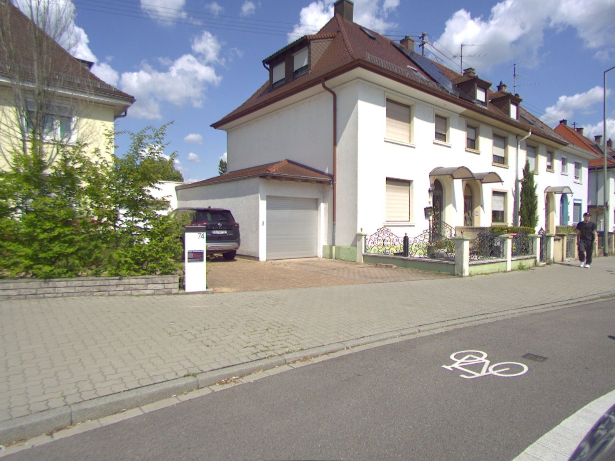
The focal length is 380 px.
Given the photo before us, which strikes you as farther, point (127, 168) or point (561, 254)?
point (561, 254)

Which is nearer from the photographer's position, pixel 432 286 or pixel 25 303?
pixel 25 303

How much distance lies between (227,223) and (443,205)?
9.61m

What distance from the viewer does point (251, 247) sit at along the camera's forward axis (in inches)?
506

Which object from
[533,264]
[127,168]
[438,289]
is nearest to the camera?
[127,168]

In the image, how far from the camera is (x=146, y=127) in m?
6.90

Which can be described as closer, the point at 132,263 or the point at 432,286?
the point at 132,263

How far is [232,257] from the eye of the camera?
12814 mm

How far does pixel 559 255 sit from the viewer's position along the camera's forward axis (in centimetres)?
1374

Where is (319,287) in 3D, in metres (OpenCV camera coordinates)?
(0.25, 1.13, 7.93)

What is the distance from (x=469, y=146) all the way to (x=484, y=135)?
68.1 inches

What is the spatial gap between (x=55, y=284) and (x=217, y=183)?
8.93m

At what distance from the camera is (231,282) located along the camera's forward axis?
8.32m

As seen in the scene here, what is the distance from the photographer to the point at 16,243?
6.33 metres

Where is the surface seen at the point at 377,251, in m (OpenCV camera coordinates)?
(2.42, 0.71, 13.17)

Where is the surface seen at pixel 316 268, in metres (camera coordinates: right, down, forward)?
(0.25, 1.03, 10.80)

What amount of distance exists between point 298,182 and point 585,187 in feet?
83.6

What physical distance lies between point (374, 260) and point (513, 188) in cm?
1227

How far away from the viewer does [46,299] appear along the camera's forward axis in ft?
19.9

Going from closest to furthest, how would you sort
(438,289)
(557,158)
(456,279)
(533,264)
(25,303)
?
(25,303), (438,289), (456,279), (533,264), (557,158)

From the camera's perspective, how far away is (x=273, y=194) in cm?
1276

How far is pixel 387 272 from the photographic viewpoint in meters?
10.2

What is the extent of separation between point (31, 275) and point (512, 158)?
21273 mm
